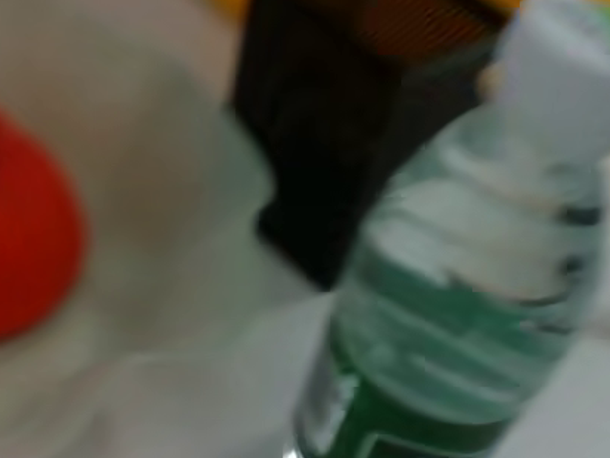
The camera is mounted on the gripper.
As far as I can tell, the spot at x=487, y=120 is 19 cm from the camera.
The spot at x=555, y=113 and the spot at x=83, y=383 sit about 16 cm from each other.
Of the spot at x=335, y=338 and the spot at x=555, y=113, the one with the larger depth is the spot at x=335, y=338.
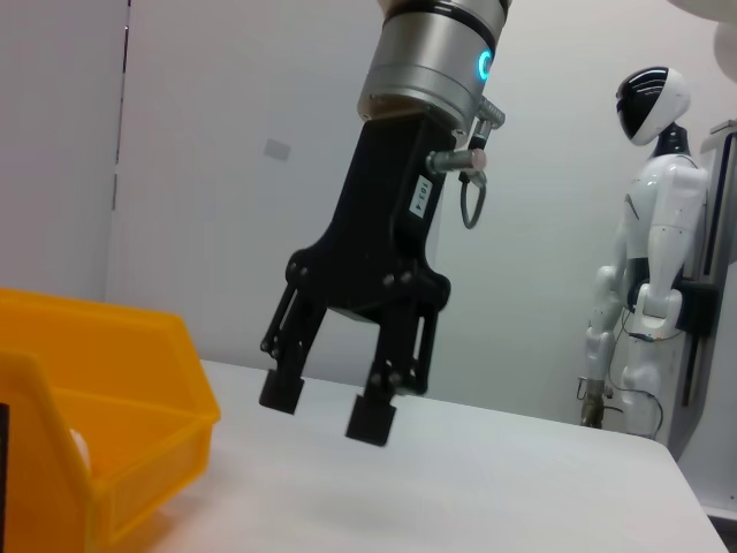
As far as I can tell, the spot at x=115, y=506 is 34 cm from the camera.
The spot at x=272, y=211 and the spot at x=115, y=506 sit about 52 cm from each other.
Of the spot at x=578, y=403 and the spot at x=112, y=163, the one with the larger depth is the spot at x=578, y=403.
